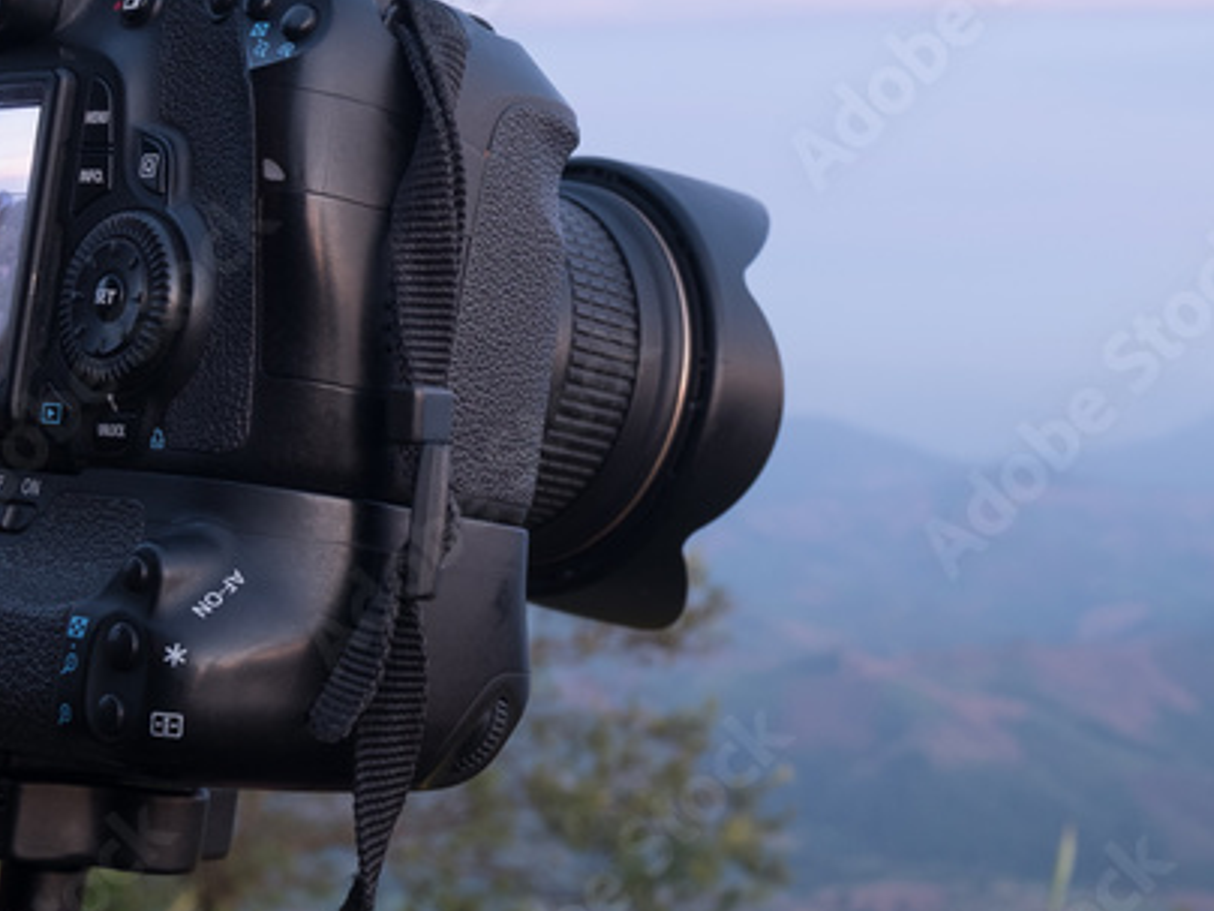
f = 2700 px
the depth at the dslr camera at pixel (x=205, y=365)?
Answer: 38.8 centimetres
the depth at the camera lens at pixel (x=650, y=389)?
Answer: 45.5 centimetres
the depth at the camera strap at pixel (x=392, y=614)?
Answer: 37.3 centimetres
